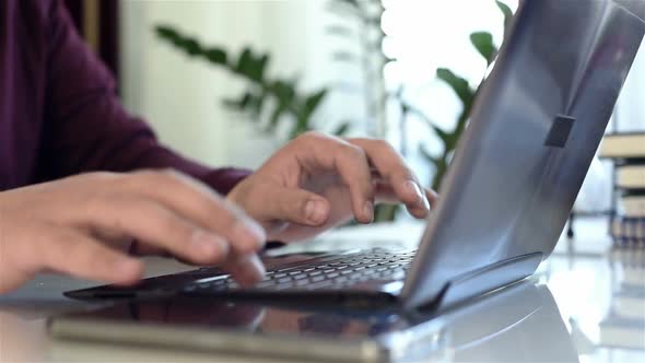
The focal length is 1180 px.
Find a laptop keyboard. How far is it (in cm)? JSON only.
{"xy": [319, 273], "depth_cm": 77.7}
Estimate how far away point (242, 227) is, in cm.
66.8
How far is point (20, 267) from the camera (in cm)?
75.3
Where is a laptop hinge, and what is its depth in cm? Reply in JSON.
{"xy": [484, 280], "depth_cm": 76.6}
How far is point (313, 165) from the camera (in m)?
1.069
